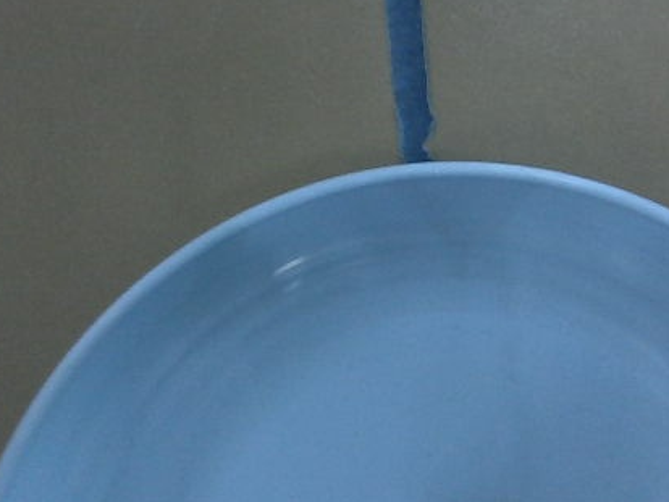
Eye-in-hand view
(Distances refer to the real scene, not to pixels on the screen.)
Operator: Between the spot at <302, 179> and the spot at <36, 389>, how far is it? Reply in plain English.
Robot: Around 8.1 centimetres.
Operator: Between the spot at <443, 393> and the spot at <621, 52>, how far is it? Reply in plain English.
Robot: Around 9.7 centimetres.
Operator: Between the spot at <639, 478> and the spot at <270, 344>, how far is it? Reply in plain English.
Robot: Around 9.0 centimetres.
